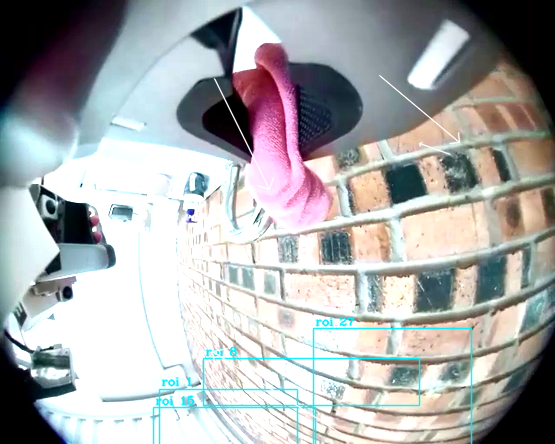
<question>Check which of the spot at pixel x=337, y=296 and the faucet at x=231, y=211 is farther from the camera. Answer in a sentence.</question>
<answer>The faucet at x=231, y=211, it's more distant.</answer>
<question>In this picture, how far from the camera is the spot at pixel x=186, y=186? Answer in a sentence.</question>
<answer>I'd say 15.7 inches.</answer>
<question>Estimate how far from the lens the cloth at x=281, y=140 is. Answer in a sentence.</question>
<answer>The camera is 2.9 inches from the cloth at x=281, y=140.</answer>
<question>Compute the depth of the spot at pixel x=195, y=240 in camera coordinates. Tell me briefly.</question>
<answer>24.0 inches or so.</answer>
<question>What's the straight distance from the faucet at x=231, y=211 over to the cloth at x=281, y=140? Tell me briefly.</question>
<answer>Close to 6.4 inches.</answer>
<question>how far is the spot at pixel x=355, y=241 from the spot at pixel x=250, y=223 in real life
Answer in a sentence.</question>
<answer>That's roughly 5.1 inches.</answer>
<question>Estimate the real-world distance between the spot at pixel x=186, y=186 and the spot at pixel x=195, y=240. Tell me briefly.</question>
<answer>Estimated: 12.7 inches.</answer>
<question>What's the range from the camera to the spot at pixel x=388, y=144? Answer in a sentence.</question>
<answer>The depth is 4.8 inches.</answer>
